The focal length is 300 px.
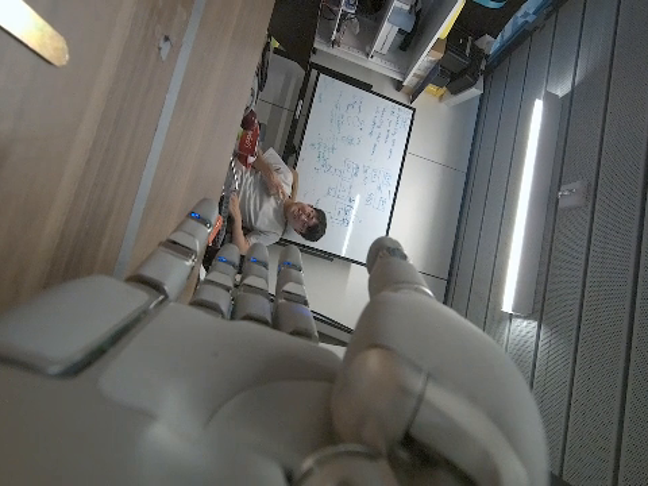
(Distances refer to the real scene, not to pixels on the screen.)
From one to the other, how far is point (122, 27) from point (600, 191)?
198.7 centimetres

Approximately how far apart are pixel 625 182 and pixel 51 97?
197.1 cm

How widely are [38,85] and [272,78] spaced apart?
8.146ft

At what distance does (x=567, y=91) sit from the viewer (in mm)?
1848

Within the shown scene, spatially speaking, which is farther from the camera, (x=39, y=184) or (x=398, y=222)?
(x=398, y=222)

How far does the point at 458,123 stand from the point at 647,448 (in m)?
2.25

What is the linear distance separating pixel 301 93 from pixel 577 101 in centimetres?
170.7

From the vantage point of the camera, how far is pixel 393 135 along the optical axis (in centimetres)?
235.4

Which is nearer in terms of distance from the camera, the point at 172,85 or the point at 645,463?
the point at 172,85

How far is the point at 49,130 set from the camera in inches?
5.26

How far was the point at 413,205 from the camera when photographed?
8.128ft

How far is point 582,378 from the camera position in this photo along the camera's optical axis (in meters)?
1.36

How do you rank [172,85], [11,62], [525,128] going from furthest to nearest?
[525,128] > [172,85] > [11,62]

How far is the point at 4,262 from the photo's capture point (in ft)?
0.41

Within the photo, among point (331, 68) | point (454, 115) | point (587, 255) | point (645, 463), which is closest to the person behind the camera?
point (645, 463)

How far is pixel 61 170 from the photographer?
5.77 inches

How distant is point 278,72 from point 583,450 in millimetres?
2715

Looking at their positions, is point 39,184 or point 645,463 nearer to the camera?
point 39,184

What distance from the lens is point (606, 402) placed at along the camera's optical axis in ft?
4.11

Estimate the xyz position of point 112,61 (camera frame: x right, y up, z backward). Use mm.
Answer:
(-117, 93, -165)

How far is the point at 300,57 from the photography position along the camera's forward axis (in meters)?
0.89

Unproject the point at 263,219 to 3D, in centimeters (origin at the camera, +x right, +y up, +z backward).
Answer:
(-34.9, 12.5, -172.1)

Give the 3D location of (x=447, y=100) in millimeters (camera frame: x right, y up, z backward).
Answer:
(1034, 1104, -2574)
